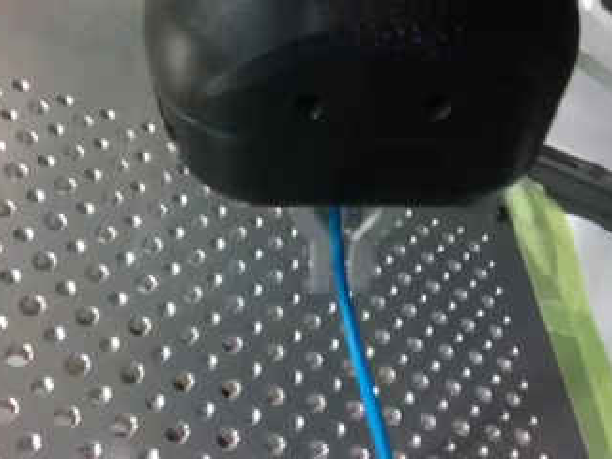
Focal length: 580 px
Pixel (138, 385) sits 0.22 meters from the camera.
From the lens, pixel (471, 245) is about 0.37 meters away.
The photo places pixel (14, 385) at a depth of 0.20 meters.
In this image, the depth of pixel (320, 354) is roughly 0.27 meters.
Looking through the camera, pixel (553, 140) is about 0.51 meters away.
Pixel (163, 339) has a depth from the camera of 0.23 meters.
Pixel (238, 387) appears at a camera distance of 0.24 meters.
